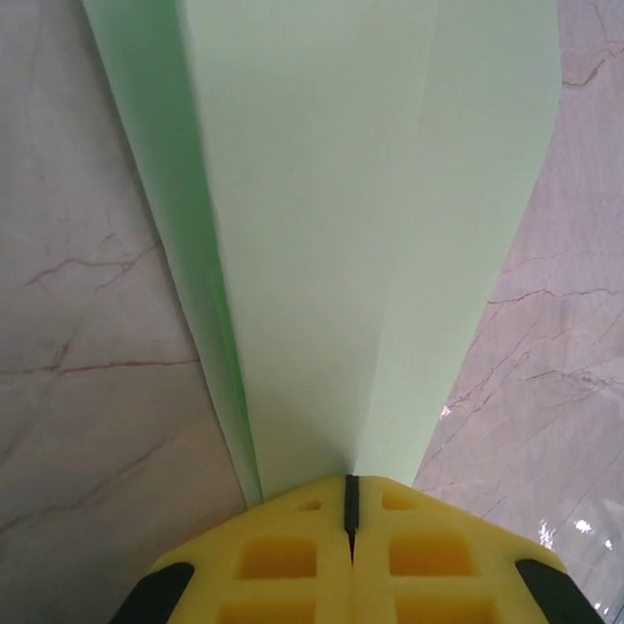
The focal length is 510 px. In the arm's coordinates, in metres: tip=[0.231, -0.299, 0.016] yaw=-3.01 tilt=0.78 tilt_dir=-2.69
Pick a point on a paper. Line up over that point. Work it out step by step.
Paper: at (376, 130)
Where the gripper would land: (339, 499)
Gap right in the picture ≈ 0.006 m
Gap up in the picture ≈ 0.066 m
Picture right, in the arm's axes = (cos(yaw), sin(yaw)) = (cos(-3.01), sin(-3.01)) = (-0.991, -0.131)
Picture up, in the arm's axes = (-sin(yaw), cos(yaw)) = (0.131, -0.991)
Move = gap right * picture right + gap up * picture up = 0.006 * (-0.991, -0.131) + 0.066 * (0.131, -0.991) = (0.003, -0.066) m
Target = tip + move = (0.231, -0.299) + (0.003, -0.066) = (0.234, -0.365) m
Distance to move = sqrt(0.003^2 + (-0.066)^2) = 0.066 m
Lined up to begin with (within 0.02 m)? 0.066 >= 0.02, so no
